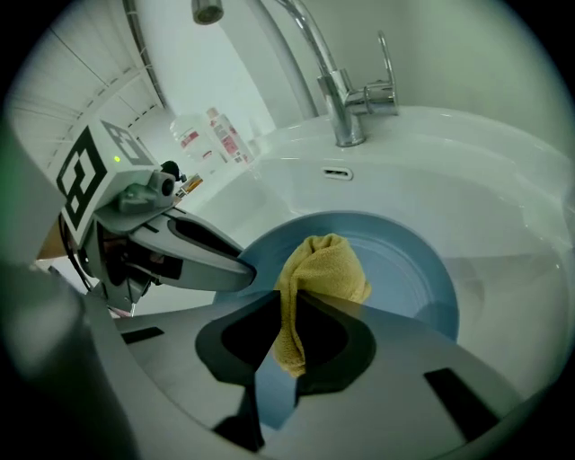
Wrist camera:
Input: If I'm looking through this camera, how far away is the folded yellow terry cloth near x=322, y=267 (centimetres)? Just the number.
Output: 10
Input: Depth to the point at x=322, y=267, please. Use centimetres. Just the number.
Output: 10
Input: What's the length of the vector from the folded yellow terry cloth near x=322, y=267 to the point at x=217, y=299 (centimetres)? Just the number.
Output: 11
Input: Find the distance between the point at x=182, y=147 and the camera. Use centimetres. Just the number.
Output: 98
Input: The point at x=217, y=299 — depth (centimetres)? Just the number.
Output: 12
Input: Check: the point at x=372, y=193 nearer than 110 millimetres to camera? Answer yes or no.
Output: No.
